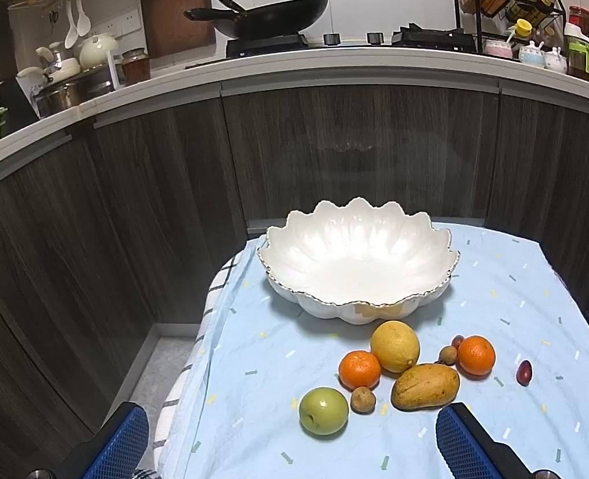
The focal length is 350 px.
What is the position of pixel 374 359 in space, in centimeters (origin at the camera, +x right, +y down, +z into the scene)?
(8.8, 12.7, 35.9)

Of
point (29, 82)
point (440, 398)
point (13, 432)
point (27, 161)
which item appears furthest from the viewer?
point (29, 82)

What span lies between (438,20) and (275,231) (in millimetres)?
1041

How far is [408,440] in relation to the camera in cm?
29.0

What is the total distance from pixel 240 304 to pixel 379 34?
2.173 ft

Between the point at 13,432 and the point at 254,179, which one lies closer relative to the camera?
the point at 13,432

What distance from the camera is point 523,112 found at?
623 millimetres

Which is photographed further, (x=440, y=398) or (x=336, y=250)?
(x=336, y=250)

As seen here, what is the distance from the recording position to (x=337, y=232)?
0.605 m

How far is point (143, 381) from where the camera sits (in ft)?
3.156

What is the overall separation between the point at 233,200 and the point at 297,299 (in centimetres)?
47.1

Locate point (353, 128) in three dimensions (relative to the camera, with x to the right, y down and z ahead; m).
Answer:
(0.122, -0.237, 0.714)

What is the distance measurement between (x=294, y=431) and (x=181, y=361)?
812mm

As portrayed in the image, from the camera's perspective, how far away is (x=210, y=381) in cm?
37.8

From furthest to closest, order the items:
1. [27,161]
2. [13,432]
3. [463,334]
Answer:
[27,161], [13,432], [463,334]

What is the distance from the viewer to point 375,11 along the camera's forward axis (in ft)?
3.352

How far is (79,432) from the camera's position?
0.642 metres

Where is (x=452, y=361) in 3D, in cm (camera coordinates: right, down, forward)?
(18.6, 13.6, 36.4)

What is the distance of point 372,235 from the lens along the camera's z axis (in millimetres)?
597

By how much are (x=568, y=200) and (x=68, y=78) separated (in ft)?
5.355

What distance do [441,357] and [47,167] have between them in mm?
833

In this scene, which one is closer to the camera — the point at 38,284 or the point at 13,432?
the point at 13,432

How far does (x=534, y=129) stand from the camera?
63.4 cm
